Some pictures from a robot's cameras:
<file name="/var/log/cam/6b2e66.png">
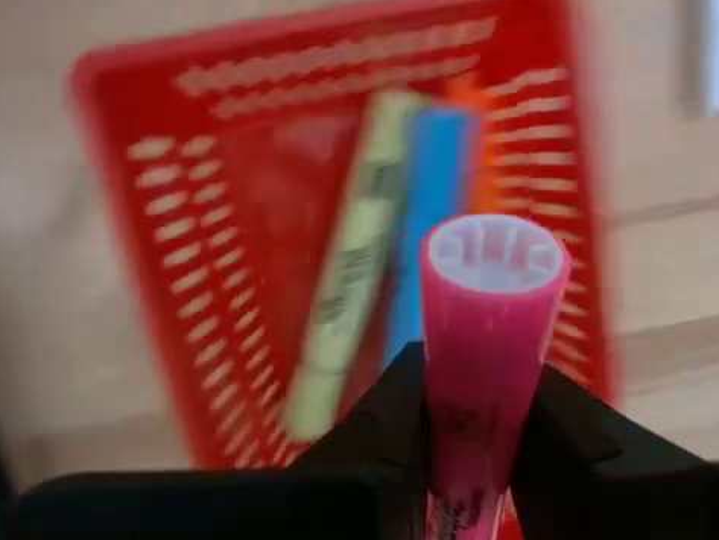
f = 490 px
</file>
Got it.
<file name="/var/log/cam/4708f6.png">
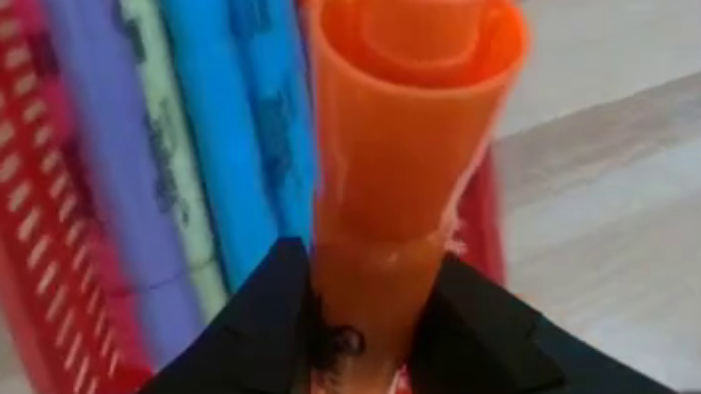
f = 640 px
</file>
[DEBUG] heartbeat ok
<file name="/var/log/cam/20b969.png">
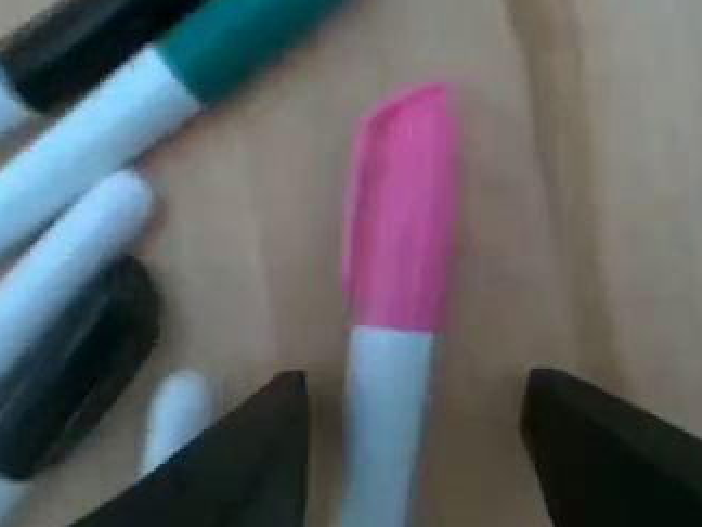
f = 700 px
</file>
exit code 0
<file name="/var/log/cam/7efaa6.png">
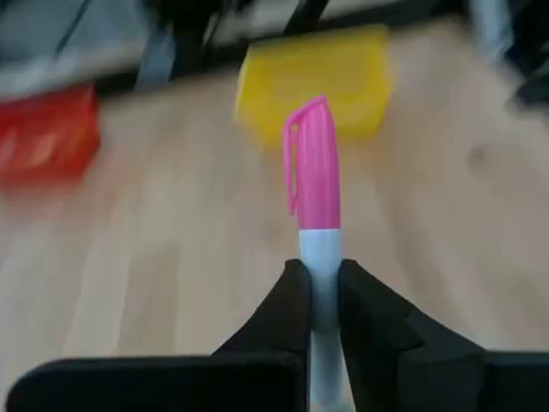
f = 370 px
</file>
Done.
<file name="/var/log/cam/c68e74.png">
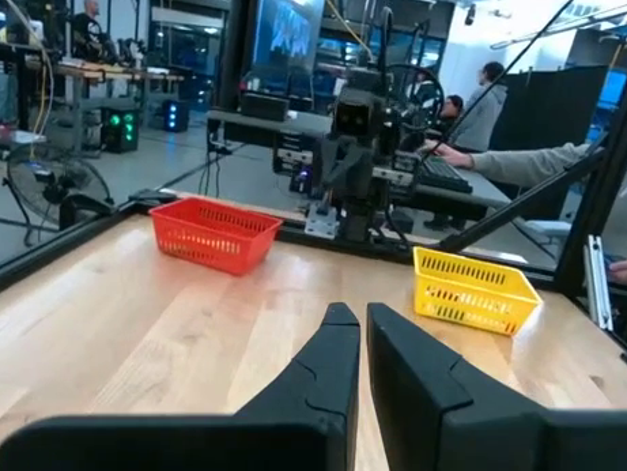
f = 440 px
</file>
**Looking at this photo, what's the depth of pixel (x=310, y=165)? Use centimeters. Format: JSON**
{"estimate_cm": 55.7}

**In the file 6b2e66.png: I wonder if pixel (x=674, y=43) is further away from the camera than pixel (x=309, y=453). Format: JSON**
{"estimate": true}

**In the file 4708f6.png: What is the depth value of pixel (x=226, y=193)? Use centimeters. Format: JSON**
{"estimate_cm": 17.4}

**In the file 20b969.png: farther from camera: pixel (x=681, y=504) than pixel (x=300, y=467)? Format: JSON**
{"estimate": false}

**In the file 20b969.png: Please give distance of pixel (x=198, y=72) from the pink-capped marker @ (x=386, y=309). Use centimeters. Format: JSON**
{"estimate_cm": 4.8}

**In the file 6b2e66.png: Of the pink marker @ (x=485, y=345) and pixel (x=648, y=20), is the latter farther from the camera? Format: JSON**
{"estimate": true}

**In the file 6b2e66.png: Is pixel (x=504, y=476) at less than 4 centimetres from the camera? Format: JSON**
{"estimate": false}

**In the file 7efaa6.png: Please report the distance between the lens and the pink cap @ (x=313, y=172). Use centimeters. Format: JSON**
{"estimate_cm": 10.3}

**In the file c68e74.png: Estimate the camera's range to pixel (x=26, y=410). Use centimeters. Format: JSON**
{"estimate_cm": 30.5}

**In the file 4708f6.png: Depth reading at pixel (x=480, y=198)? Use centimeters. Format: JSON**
{"estimate_cm": 17.1}

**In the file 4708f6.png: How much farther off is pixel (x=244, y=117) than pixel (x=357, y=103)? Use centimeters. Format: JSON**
{"estimate_cm": 11.3}

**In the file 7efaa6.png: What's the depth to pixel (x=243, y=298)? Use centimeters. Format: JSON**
{"estimate_cm": 29.8}

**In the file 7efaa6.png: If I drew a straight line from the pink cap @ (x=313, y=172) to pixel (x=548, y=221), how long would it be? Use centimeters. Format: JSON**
{"estimate_cm": 27.5}

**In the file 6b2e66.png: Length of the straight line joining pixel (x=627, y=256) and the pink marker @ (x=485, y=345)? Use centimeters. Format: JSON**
{"estimate_cm": 14.7}

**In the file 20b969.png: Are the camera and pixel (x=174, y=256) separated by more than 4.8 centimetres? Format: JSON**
{"estimate": true}

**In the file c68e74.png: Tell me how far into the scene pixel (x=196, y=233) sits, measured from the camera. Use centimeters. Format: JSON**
{"estimate_cm": 57.0}

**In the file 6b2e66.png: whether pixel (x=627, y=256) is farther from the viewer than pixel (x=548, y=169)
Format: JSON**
{"estimate": true}

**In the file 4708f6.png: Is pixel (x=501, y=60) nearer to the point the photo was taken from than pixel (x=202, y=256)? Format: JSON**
{"estimate": true}

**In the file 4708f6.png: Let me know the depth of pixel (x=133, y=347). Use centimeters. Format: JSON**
{"estimate_cm": 18.5}

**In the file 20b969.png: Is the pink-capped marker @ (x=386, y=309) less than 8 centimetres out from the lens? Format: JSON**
{"estimate": false}

